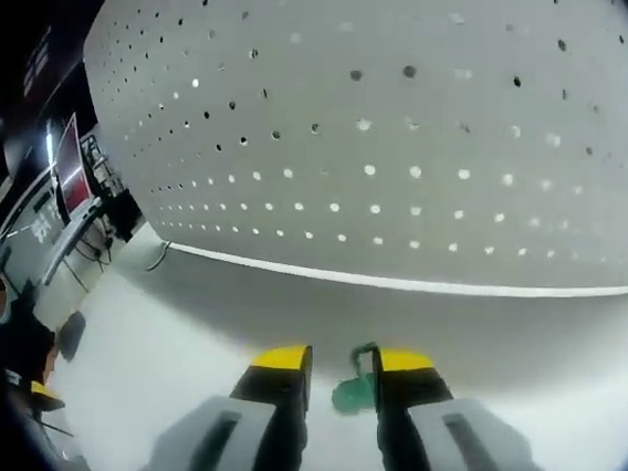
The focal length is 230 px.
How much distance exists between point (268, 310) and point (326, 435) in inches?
4.51

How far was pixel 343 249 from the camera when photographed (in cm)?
17.0

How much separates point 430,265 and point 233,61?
182 millimetres

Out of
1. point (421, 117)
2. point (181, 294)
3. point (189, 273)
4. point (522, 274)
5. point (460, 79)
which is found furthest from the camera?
point (189, 273)

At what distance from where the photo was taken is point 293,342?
16.4cm

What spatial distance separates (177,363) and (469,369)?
238mm

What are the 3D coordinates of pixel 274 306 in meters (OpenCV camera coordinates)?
(-0.035, 0.061, 0.194)

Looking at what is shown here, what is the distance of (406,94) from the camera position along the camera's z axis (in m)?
0.084

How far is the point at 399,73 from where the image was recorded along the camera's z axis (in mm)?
79

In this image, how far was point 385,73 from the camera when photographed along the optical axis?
0.081m

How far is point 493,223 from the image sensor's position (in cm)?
10.6

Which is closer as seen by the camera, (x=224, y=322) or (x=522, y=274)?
(x=522, y=274)

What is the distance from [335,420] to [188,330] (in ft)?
0.527

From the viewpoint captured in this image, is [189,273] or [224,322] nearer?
[224,322]

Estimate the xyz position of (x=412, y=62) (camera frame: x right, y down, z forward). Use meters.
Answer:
(0.040, -0.074, 0.073)

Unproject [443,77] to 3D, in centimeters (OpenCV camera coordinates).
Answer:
(5.3, -6.8, 7.1)

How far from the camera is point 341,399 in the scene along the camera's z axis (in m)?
0.120

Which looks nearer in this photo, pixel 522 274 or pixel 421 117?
pixel 421 117

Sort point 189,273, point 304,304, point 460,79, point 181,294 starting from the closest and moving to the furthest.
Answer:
point 460,79 → point 304,304 → point 181,294 → point 189,273

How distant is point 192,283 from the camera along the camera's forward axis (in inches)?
9.59

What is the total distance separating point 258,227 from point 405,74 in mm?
155

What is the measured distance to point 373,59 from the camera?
0.079m

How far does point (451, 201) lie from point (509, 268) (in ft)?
0.241
